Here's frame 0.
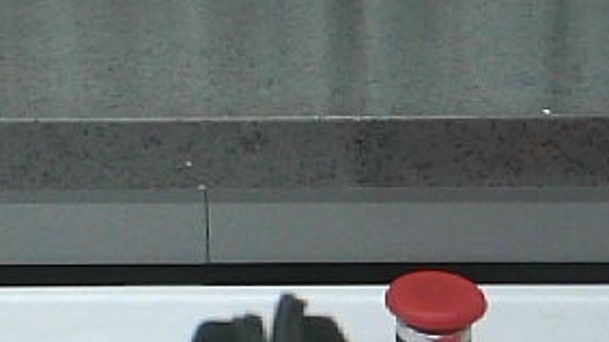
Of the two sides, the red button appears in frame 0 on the right.
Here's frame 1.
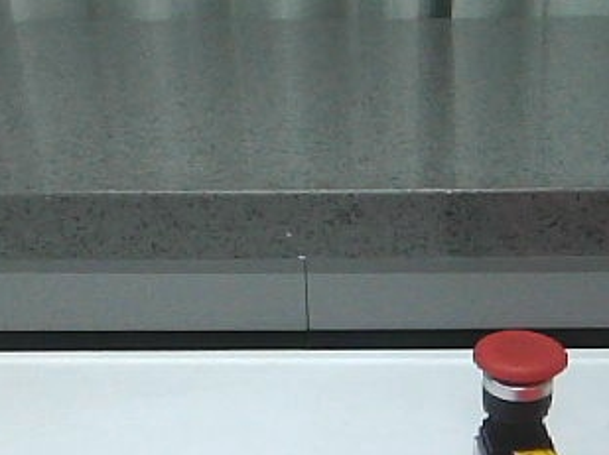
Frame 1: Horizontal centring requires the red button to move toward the left.
